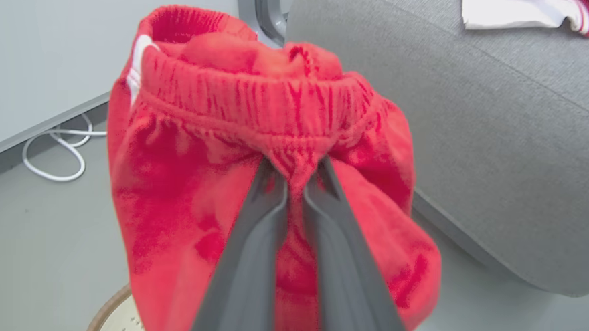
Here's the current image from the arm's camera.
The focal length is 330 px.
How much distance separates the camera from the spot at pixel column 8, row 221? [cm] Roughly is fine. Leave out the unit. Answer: 56
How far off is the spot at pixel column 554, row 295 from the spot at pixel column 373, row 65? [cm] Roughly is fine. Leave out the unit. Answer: 46
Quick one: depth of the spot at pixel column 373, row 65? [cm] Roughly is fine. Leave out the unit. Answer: 41
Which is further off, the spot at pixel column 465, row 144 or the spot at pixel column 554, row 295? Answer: spot at pixel column 554, row 295
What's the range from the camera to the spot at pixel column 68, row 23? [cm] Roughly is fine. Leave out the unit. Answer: 51
